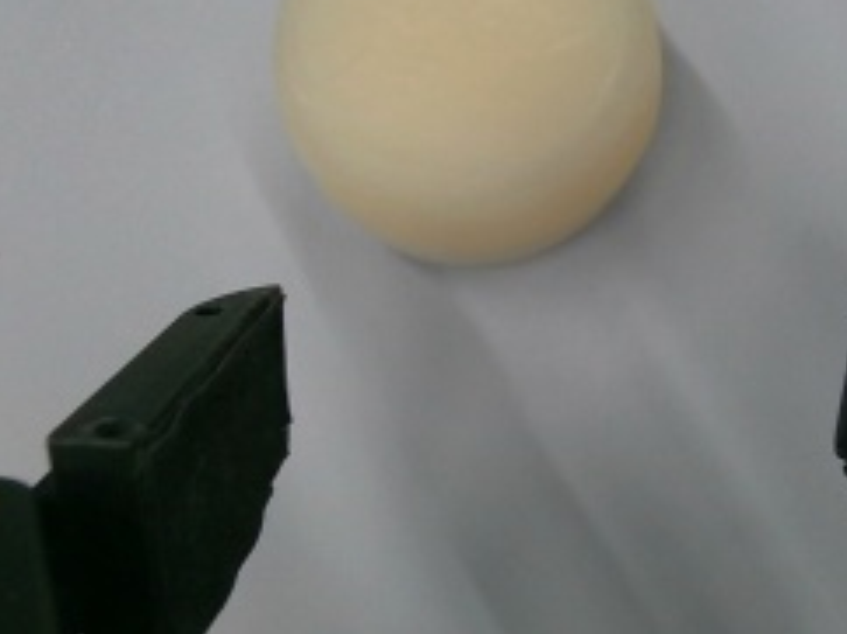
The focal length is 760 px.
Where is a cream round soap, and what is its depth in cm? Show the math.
Position in the image: (467, 40)
Edge pixels: (278, 70), (659, 70)
Size in pixels = 659 - 278 = 381 px
Physical size: about 6.3 cm
Distance = focal length * physical size / size in pixels = 760 * 6.3 / 381 = 12.6 cm
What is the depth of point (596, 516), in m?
0.133
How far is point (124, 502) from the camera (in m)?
0.062
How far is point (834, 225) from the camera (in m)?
0.141
